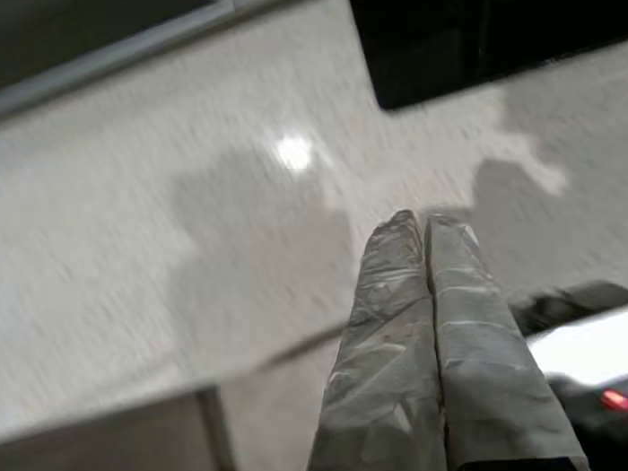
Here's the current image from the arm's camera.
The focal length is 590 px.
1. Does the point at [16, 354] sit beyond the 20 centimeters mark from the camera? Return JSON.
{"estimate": true}
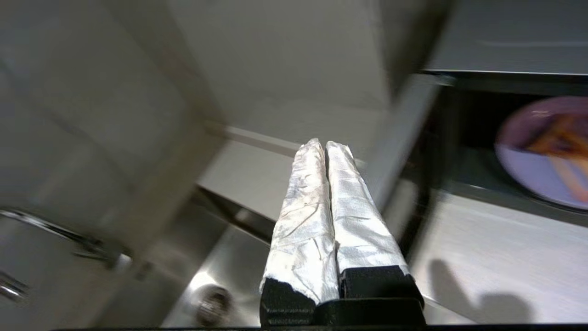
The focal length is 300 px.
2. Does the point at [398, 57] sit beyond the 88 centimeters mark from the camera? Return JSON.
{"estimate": false}
